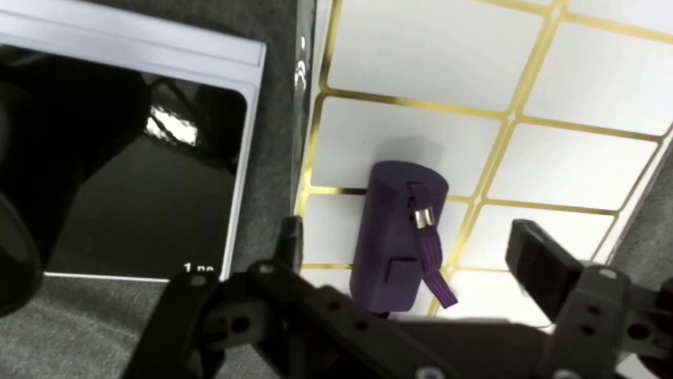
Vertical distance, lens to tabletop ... 18 cm
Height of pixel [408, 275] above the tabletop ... 3 cm
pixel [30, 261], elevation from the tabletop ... 7 cm
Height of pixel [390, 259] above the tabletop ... 3 cm
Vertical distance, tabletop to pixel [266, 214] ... 0 cm
